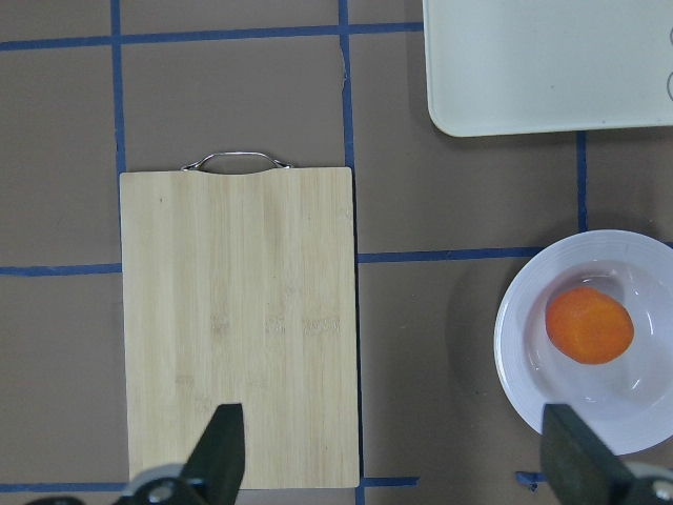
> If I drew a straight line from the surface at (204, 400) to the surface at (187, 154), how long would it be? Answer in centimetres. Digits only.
25.9
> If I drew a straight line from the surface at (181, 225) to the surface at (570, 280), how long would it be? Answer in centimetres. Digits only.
40.0
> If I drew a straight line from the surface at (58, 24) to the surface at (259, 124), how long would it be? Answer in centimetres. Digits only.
24.1
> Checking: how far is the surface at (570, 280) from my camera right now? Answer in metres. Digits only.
0.491
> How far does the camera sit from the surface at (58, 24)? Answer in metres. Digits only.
0.518
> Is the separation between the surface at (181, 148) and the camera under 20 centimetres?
no
